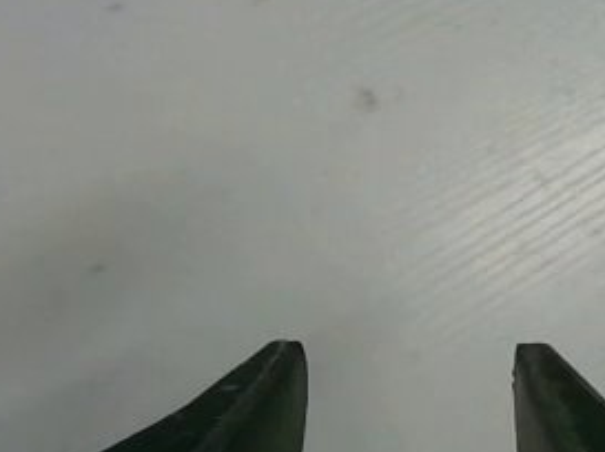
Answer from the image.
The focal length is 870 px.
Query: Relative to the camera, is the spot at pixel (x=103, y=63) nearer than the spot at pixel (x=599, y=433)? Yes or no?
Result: No
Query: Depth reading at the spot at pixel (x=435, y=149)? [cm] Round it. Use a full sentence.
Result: Relative to the camera, the spot at pixel (x=435, y=149) sits at a depth of 26 cm.
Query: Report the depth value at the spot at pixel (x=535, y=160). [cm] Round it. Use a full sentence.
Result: The spot at pixel (x=535, y=160) sits 26 cm from the camera.
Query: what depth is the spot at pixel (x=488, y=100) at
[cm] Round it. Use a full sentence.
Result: From the viewpoint of this photo, the spot at pixel (x=488, y=100) is 26 cm away.
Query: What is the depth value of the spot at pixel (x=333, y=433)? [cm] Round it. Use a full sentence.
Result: The spot at pixel (x=333, y=433) sits 26 cm from the camera.
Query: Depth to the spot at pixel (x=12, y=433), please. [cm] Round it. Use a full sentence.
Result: The distance between the lens and the spot at pixel (x=12, y=433) is 27 cm.
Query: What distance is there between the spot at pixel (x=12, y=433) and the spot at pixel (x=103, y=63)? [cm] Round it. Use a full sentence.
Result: The direct distance between the spot at pixel (x=12, y=433) and the spot at pixel (x=103, y=63) works out to 11 cm.
